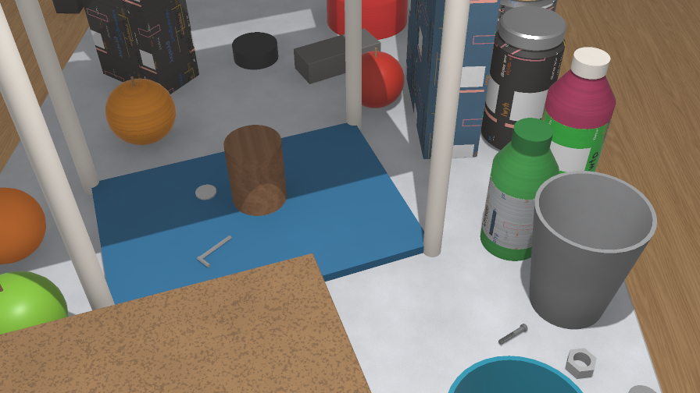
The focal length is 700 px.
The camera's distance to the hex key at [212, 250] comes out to 23.7 inches.
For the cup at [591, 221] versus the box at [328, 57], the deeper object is the box.
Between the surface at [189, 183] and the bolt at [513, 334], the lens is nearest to the bolt at [513, 334].
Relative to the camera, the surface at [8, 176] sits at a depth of 27.2 inches.
